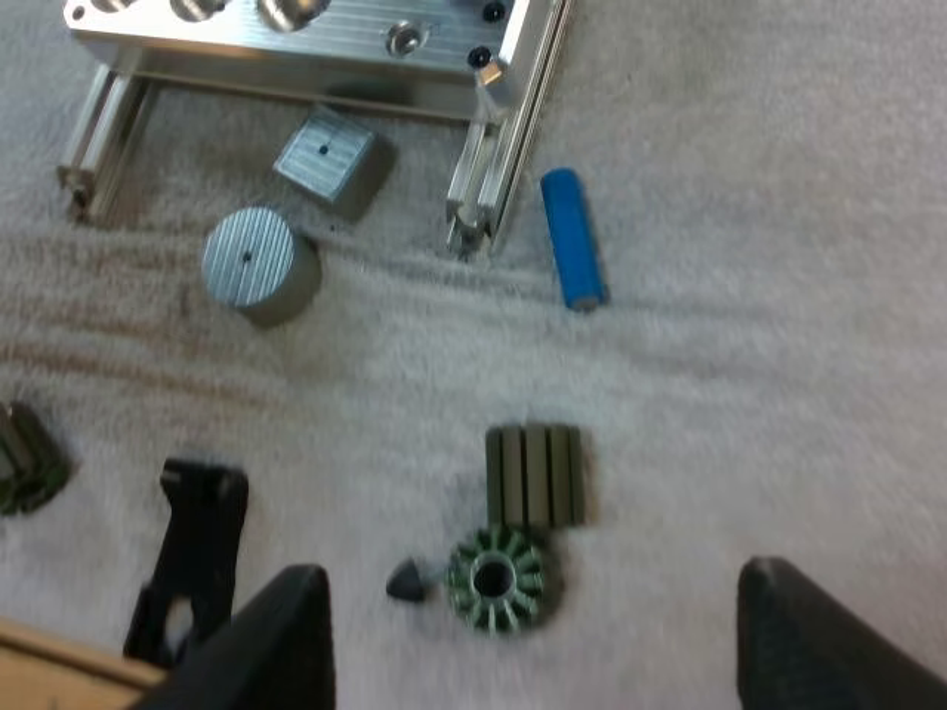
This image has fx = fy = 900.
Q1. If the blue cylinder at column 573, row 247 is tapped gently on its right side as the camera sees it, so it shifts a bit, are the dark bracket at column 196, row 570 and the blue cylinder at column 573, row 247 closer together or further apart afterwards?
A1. Closer together

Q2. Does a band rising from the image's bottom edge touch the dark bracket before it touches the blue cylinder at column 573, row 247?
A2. Yes

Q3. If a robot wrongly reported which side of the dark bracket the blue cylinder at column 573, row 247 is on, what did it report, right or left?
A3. Left

